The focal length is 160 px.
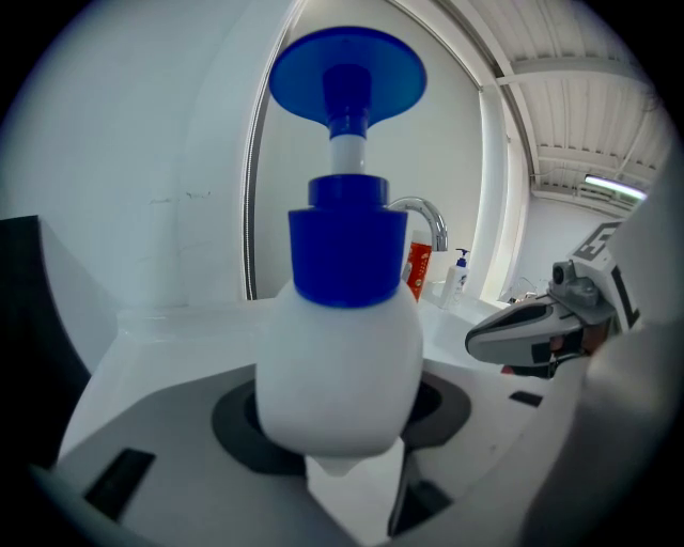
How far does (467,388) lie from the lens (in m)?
0.050

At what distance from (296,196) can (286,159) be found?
0.326 ft

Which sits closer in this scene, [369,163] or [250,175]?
[250,175]

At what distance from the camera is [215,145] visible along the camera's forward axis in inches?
6.87

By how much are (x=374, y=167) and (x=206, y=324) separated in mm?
615

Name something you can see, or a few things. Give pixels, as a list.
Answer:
- bottle (343, 363)

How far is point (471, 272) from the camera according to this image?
1137 mm

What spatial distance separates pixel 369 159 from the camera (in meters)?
0.458

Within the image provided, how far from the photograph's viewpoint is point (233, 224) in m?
0.243

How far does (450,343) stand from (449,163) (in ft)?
2.904

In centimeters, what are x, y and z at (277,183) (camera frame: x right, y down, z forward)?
(-16.5, -22.9, 36.1)

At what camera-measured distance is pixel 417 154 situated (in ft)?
1.808

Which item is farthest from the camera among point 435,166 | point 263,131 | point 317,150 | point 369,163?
point 435,166

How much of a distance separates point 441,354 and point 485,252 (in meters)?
1.114

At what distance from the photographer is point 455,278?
43.7cm

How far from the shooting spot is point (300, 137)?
1.136 ft

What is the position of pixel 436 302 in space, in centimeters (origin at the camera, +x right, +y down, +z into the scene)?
(31.6, 9.8, 49.2)

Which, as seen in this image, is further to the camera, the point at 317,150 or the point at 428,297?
the point at 428,297
